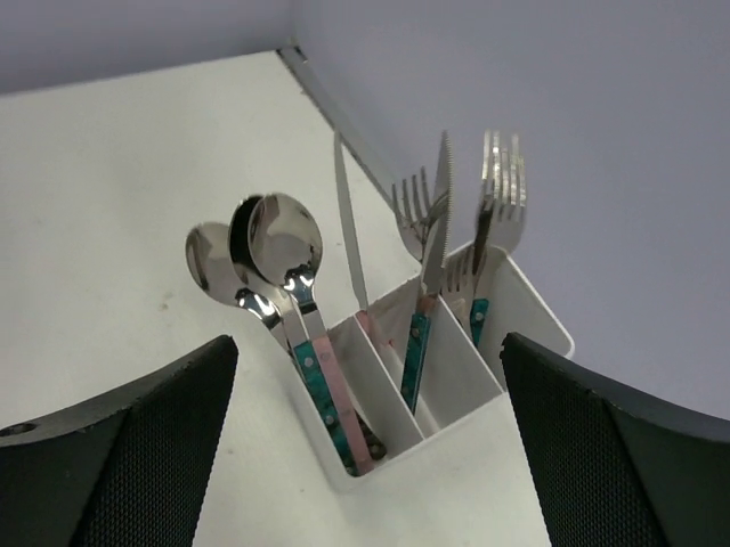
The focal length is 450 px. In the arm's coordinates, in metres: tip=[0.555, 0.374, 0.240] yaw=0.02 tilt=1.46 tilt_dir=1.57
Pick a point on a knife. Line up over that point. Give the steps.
Knife: pixel (439, 215)
Going straight down, the gripper lands at: (322, 444)
Error right in the picture ~ 0.056 m
Error up in the picture ~ 0.120 m
Picture right, in the arm's axes = (cos(yaw), sin(yaw)) = (cos(0.02), sin(0.02)) = (1.000, 0.020)
Picture up, in the arm's axes = (-sin(yaw), cos(yaw)) = (-0.020, 1.000)
Move = error right * picture right + error up * picture up = 0.056 * (1.000, 0.020) + 0.120 * (-0.020, 1.000) = (0.054, 0.121) m
Target = tip + move = (0.555, 0.374) + (0.054, 0.121) = (0.609, 0.495) m
Distance to move = sqrt(0.054**2 + 0.121**2) = 0.133 m
Lined up before moving (within 0.02 m)? 0.133 >= 0.02, so no
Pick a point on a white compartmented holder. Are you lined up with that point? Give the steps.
White compartmented holder: pixel (460, 381)
Going straight down, the gripper lands at: (322, 444)
Error right in the picture ~ 0.087 m
Error up in the picture ~ 0.040 m
Picture right, in the arm's axes = (cos(yaw), sin(yaw)) = (cos(0.02), sin(0.02)) = (1.000, 0.020)
Picture up, in the arm's axes = (-sin(yaw), cos(yaw)) = (-0.020, 1.000)
Move = error right * picture right + error up * picture up = 0.087 * (1.000, 0.020) + 0.040 * (-0.020, 1.000) = (0.086, 0.042) m
Target = tip + move = (0.555, 0.374) + (0.086, 0.042) = (0.641, 0.416) m
Distance to move = sqrt(0.086**2 + 0.042**2) = 0.096 m
Lined up (within 0.02 m)? 0.096 >= 0.02, so no
